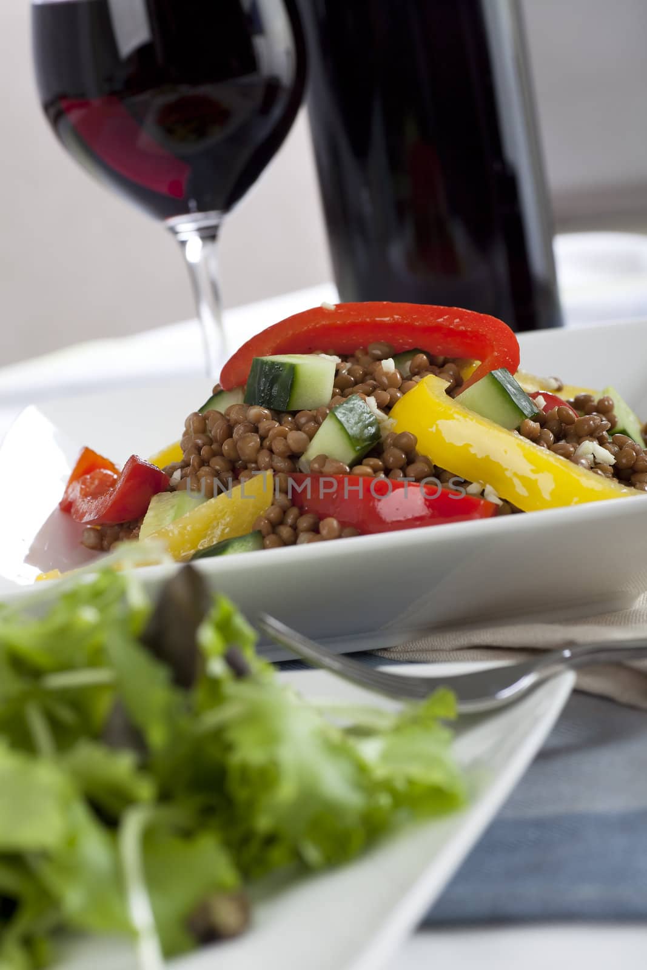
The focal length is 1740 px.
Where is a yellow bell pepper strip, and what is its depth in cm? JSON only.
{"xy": [495, 453], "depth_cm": 41.8}
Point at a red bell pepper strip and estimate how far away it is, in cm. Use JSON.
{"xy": [386, 329], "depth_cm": 46.8}
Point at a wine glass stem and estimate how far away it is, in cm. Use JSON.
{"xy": [207, 292], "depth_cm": 64.3}
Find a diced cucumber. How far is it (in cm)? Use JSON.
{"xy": [290, 382], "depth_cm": 44.3}
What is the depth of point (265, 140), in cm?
60.4
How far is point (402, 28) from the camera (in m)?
0.614
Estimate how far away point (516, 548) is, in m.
0.373
